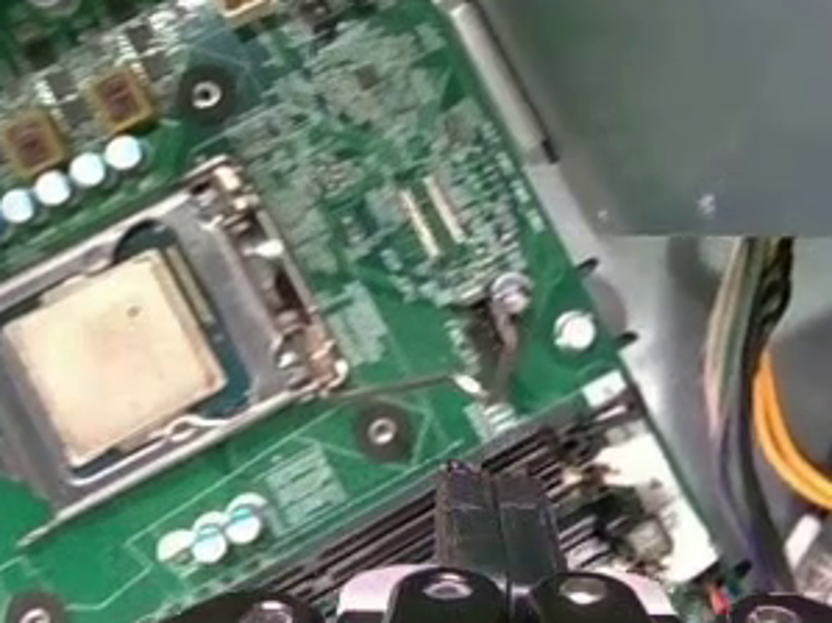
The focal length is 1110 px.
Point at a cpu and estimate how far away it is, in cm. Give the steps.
Pixel: (118, 351)
Opposite edges: (36, 397), (190, 314)
Size in pixels = √((190 − 36)² + (397 − 314)²) = 175 px
True size ≈ 3.3 cm
Depth = focal length × true size ÷ size in pixels = 1110 × 3.3 ÷ 175 = 20.9 cm
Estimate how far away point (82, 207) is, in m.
0.215
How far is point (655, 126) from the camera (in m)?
0.165
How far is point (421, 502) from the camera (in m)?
0.213
